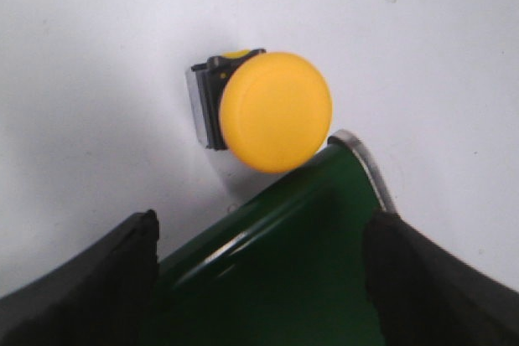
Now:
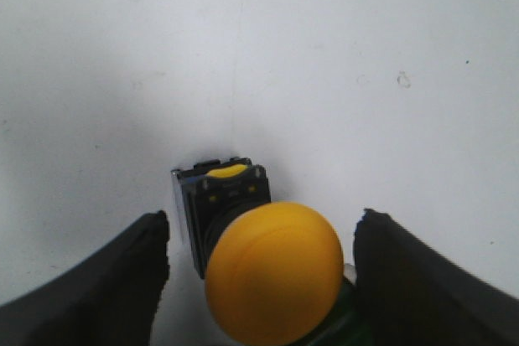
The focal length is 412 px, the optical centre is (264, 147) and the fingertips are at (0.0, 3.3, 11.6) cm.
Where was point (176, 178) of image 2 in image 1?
[191, 73]
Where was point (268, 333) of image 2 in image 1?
[273, 154]
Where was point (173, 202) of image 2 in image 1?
[187, 101]
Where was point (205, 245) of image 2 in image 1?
[217, 112]
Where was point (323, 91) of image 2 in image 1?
[317, 3]
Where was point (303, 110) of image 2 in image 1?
[300, 19]
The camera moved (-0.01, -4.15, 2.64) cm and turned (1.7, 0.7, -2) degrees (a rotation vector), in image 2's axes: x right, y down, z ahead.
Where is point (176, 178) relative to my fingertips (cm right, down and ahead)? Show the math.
In image 1: (191, 73)
Lens distortion: small
Corrected for the turn = (191, 73) rotated by (-1.7, -0.7, 2) degrees = (189, 83)
Disparity in y = 83 − 178 = -95 px
Pixels from centre = 83 − 147 = -64 px
Depth = (focal length × move down − pixels from centre × move ahead) ÷ disparity = (412 × (-4.15) − (-64) × 2.64) ÷ (-95) = (-1709.8 − (-168.96)) ÷ (-95) = -1540.84 ÷ (-95) = 16.2 cm
Right of the camera = (x − centre x) × depth ÷ focal length = (176 − 264) × 16.2 ÷ 412 = -3.5 cm
Down from the camera = (y − centre y) × depth ÷ focal length = (178 − 147) × 16.2 ÷ 412 = 1.2 cm
From the fingertips = (right, down, depth) − fingertips = (-3.5, 1.2, 16.2) − (0.0, 3.3, 11.6) = (-3.5, -2.1, 4.6) cm
Between the fingers? no
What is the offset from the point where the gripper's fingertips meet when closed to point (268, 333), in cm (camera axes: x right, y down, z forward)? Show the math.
In image 1: (273, 154)
Lens distortion: small
Corrected for the turn = (273, 154) rotated by (-1.7, -0.7, 2) degrees = (268, 166)
Disparity in y = 166 − 333 = -167 px
Pixels from centre = 166 − 147 = 19 px
Depth = (focal length × move down − pixels from centre × move ahead) ÷ disparity = (412 × (-4.15) − 19 × 2.64) ÷ (-167) = (-1709.8 − 50.16) ÷ (-167) = -1759.96 ÷ (-167) = 10.5 cm
Right of the camera = (x − centre x) × depth ÷ focal length = (268 − 264) × 10.5 ÷ 412 = 0.1 cm
Down from the camera = (y − centre y) × depth ÷ focal length = (333 − 147) × 10.5 ÷ 412 = 4.7 cm
From the fingertips = (right, down, depth) − fingertips = (0.1, 4.7, 10.5) − (0.0, 3.3, 11.6) = (0.1, 1.4, -1.1) cm
Between the fingers? yes
